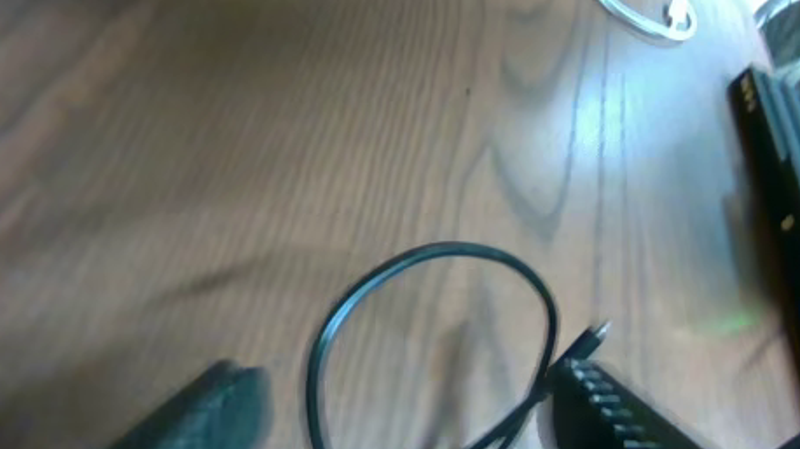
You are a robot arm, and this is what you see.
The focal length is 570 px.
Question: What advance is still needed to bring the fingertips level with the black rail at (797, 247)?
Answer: About 22.8 centimetres

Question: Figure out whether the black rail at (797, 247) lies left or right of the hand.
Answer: Right

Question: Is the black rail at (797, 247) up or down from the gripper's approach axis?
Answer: Down

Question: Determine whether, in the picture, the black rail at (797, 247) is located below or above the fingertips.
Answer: Above

